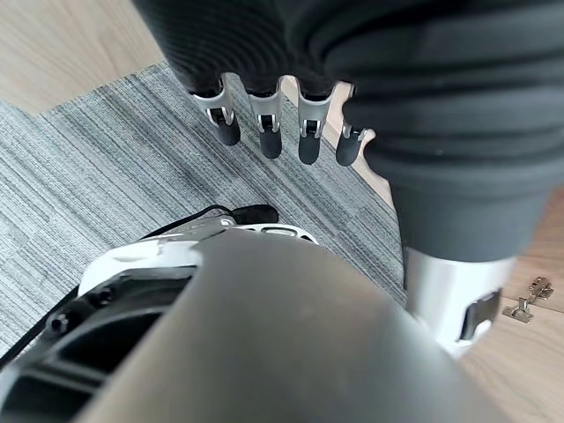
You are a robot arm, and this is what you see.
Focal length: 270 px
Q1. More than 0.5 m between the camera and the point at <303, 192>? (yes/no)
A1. Yes

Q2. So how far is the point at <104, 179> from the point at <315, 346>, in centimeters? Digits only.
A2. 65.2

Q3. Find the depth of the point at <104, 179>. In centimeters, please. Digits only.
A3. 57.4

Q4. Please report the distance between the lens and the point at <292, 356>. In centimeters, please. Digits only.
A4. 6.8

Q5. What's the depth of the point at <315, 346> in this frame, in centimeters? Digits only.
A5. 7.1

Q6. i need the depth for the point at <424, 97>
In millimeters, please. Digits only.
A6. 47

